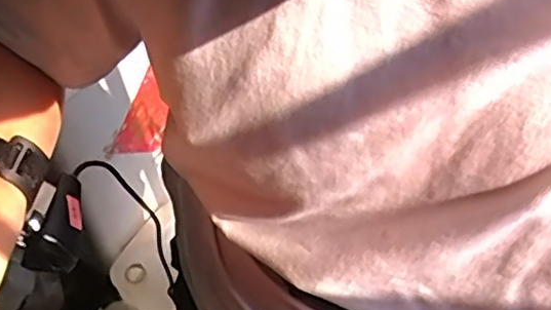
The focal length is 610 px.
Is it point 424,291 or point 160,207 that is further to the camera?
point 160,207

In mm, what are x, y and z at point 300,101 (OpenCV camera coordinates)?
(11, -25, 282)

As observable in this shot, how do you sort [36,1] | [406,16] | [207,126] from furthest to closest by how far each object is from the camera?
[36,1]
[207,126]
[406,16]

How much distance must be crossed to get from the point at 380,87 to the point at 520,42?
58mm

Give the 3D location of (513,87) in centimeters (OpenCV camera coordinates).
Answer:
(9.6, -2.7, 24.5)

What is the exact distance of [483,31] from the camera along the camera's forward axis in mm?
238

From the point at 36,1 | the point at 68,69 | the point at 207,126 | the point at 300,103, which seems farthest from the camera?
the point at 68,69

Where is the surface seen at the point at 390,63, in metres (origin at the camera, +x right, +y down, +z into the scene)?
(0.049, -0.039, 0.258)

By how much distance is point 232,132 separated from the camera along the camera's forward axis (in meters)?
0.312

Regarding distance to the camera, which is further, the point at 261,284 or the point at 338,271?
the point at 261,284

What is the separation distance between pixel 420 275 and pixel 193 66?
16.1cm

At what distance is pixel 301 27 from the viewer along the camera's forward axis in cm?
26.5

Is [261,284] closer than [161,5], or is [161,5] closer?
[161,5]

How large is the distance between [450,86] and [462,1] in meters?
0.035

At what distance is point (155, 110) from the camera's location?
1167 millimetres

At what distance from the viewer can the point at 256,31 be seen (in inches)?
10.84

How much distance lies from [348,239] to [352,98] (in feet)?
0.314

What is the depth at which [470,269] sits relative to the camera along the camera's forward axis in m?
0.312

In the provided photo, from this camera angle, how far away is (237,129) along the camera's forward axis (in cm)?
30.9

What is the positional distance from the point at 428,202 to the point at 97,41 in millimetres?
228

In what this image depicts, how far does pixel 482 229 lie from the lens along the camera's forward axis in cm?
28.0

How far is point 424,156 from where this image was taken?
0.928 feet

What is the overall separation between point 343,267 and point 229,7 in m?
0.152
